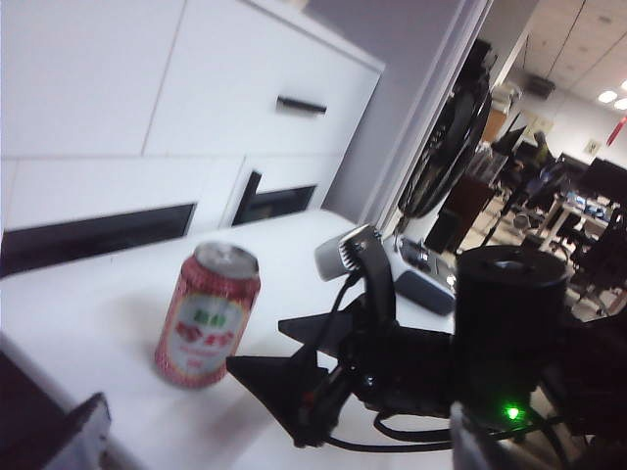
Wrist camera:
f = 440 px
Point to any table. column 87, row 322
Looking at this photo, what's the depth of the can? 13.2 inches
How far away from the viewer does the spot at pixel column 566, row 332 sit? 10.0 inches
